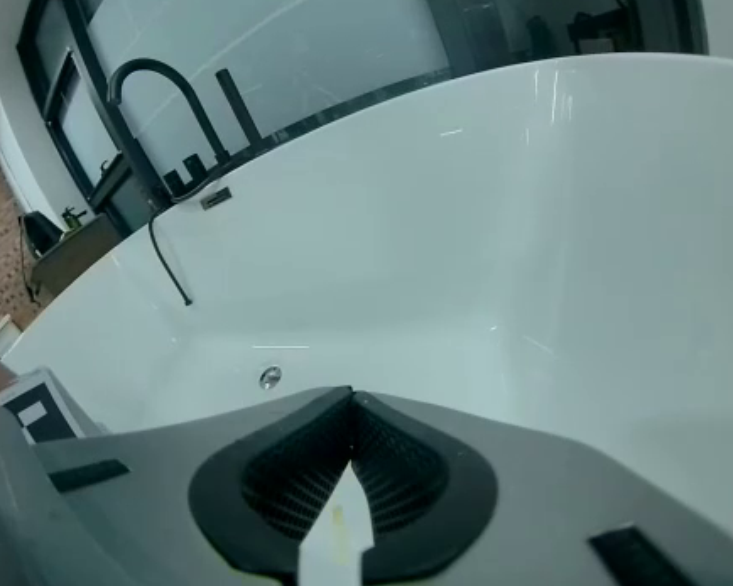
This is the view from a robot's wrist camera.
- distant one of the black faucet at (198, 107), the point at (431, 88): the black faucet at (198, 107)
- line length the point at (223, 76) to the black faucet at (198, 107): 103 mm
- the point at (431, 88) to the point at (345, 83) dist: 573 mm
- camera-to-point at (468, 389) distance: 449 mm
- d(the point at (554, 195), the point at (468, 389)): 360 mm
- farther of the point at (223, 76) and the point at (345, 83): the point at (345, 83)
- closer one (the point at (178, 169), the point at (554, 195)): the point at (554, 195)
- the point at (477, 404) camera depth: 423 mm
